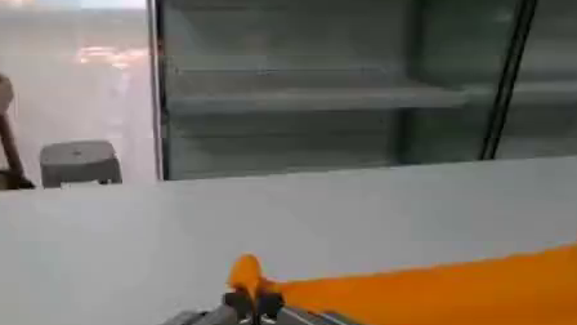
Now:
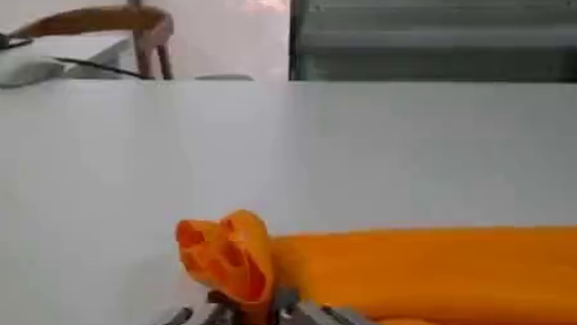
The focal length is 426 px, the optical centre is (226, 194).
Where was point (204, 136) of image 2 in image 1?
[131, 300]
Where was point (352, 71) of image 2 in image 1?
[215, 131]
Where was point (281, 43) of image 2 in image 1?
[136, 104]
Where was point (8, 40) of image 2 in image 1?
out of view
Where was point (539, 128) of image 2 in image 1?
[506, 232]
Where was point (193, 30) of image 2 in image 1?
[34, 92]
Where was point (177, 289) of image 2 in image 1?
out of view
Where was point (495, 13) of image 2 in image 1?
[340, 77]
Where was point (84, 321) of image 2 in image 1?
out of view
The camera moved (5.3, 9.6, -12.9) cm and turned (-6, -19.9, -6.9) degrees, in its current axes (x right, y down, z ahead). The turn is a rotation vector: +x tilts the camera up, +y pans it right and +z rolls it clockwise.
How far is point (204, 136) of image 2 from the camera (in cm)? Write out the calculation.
Same point in image 1: (131, 300)
Lens distortion: small
Without the rotation = (131, 300) rotated by (6, 19.9, 6.9) degrees = (272, 249)
Shift in y = 249 - 136 = 113 px
Pixels from centre = 249 - 194 = 55 px
Depth = (focal length * move down - pixels from centre * move ahead) / shift = (426 * 9.6 - 55 * (-12.9)) / 113 = (4089.6 - (-709.5)) / 113 = 4799.1 / 113 = 42.5 cm
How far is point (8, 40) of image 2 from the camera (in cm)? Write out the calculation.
Same point in image 1: out of view, so can't triangulate
Depth by eye ≈ 91.3 cm
